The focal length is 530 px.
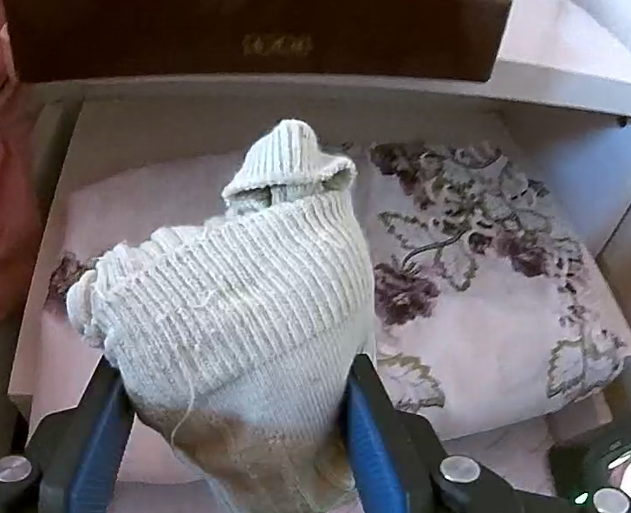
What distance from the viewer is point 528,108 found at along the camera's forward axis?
0.582 m

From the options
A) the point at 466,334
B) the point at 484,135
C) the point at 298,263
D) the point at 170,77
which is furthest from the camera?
the point at 484,135

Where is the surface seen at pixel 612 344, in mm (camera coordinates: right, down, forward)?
(253, 76, 400)

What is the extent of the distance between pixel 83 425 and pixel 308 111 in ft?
1.569

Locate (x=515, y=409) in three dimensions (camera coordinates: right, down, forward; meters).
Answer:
(0.149, 0.113, 0.366)

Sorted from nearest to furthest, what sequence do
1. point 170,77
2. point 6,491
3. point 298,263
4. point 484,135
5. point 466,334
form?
point 6,491, point 298,263, point 170,77, point 466,334, point 484,135

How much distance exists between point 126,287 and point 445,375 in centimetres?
29.3

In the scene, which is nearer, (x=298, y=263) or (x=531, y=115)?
(x=298, y=263)

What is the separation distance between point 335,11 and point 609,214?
37.6 centimetres

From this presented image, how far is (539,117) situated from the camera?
56.2 centimetres

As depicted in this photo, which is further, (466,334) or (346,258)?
(466,334)

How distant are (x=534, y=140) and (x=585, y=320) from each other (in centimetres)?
25.5

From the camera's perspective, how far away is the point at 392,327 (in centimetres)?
36.5

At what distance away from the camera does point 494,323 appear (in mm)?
380

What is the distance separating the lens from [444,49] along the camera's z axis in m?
0.270

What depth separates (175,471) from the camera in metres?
0.307

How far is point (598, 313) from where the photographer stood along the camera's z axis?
1.415 ft

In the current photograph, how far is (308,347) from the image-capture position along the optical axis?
0.324 ft

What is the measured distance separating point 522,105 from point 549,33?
0.210 metres

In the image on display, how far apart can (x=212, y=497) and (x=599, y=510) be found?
37.3cm

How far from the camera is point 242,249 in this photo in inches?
4.14

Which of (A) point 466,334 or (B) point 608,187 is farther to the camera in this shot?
(B) point 608,187

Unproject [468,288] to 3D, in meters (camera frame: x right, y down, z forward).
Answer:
(0.120, 0.026, 0.408)
